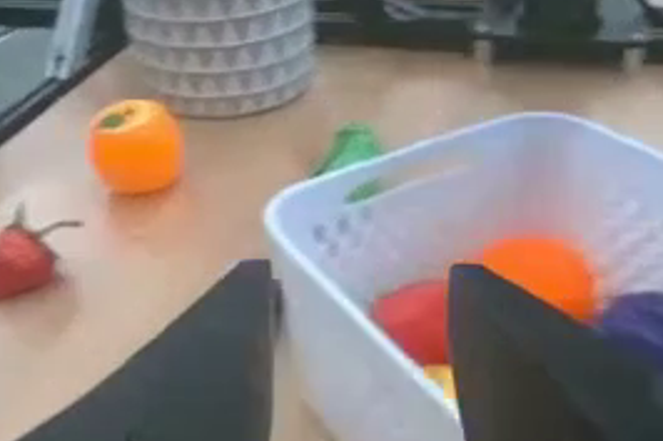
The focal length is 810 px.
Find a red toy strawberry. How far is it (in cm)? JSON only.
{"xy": [21, 267], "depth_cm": 38.3}
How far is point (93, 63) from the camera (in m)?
0.663
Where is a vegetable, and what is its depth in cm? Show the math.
Location: (138, 143)
Edge pixels: (135, 100), (135, 193)
Apparent size = 193 - 100 = 93 px
Physical size ≈ 5.3 cm
Depth = focal length · physical size / apparent size = 810 · 5.3 / 93 = 46.2 cm
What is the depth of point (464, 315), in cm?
9.9
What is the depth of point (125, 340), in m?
0.363
